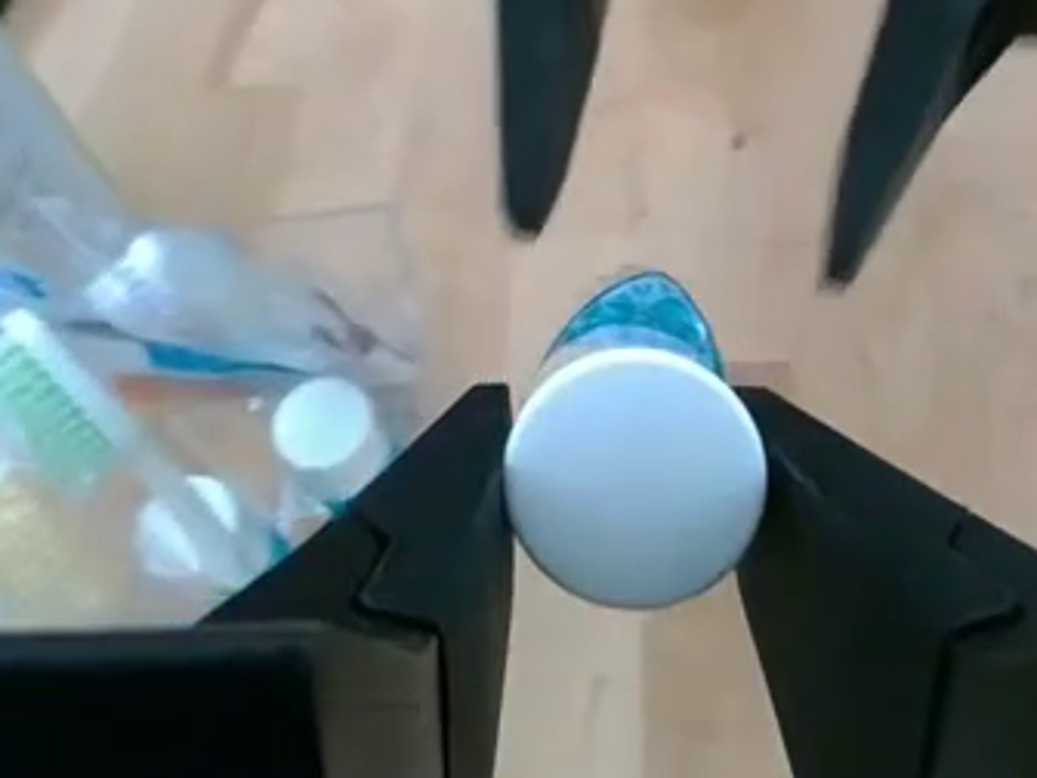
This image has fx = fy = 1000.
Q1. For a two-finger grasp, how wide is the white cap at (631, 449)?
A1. 0.022 m

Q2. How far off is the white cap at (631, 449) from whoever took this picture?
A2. 0.085 m

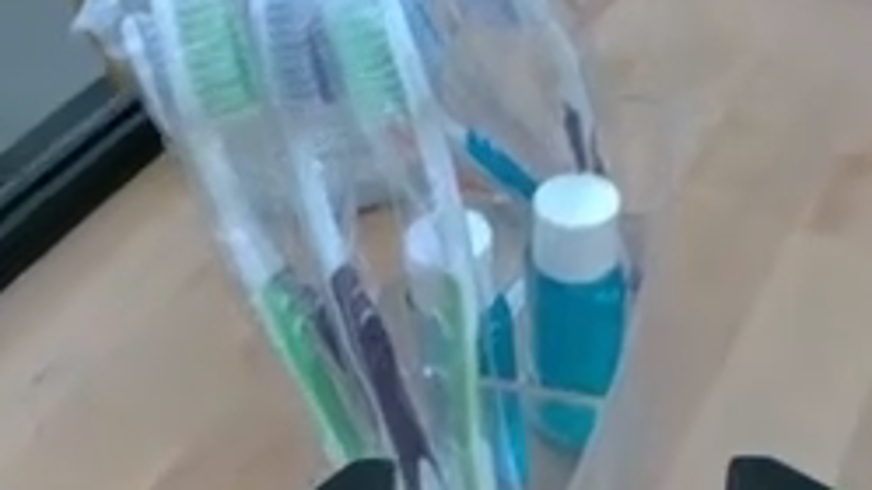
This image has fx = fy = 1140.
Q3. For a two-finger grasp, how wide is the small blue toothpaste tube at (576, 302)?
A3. 0.027 m

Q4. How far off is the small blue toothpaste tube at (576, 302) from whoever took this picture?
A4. 0.305 m

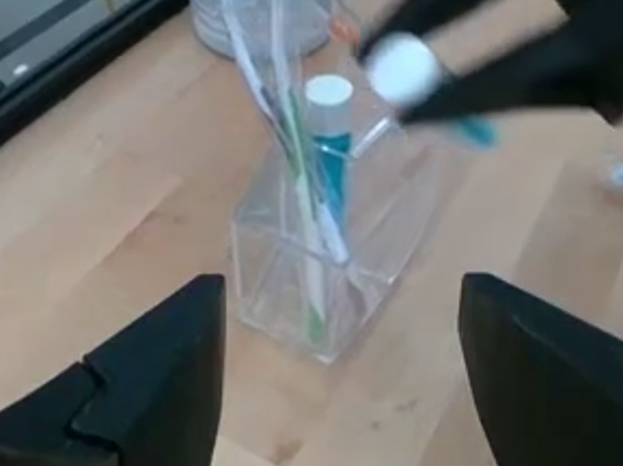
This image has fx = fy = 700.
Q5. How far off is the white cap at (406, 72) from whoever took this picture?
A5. 0.228 m

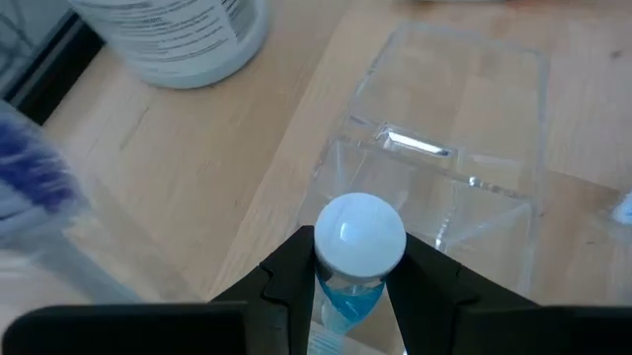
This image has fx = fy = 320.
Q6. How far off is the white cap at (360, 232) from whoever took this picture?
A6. 0.076 m

